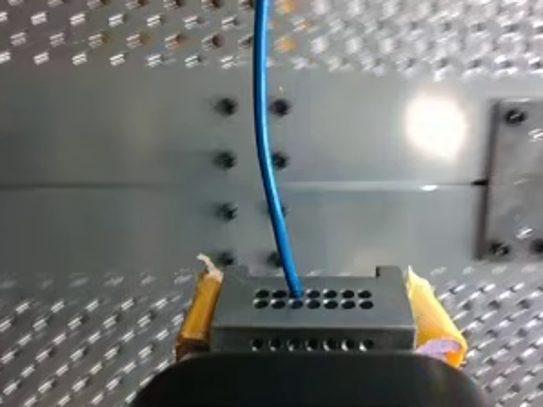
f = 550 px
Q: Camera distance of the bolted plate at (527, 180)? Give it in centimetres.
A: 32.8 centimetres
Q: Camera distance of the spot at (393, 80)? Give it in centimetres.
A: 31.7 centimetres
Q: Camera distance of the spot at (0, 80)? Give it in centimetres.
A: 30.8 centimetres
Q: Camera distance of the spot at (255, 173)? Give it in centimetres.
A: 32.4 centimetres
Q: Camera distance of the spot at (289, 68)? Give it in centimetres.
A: 31.3 centimetres
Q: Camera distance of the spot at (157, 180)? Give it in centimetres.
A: 32.2 centimetres
